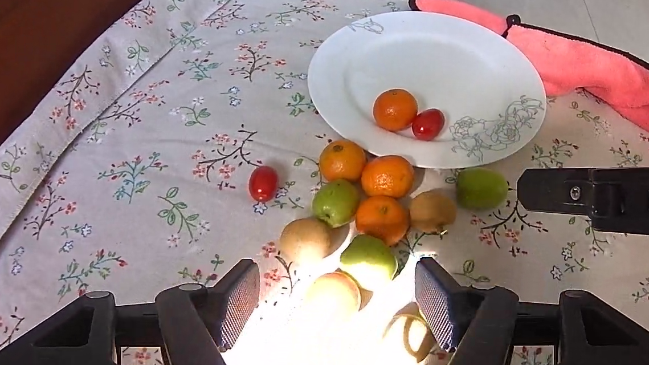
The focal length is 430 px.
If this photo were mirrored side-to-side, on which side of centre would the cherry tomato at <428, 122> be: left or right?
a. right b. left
b. left
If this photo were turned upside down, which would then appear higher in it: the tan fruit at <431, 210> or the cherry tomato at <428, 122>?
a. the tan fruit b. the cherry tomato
a. the tan fruit
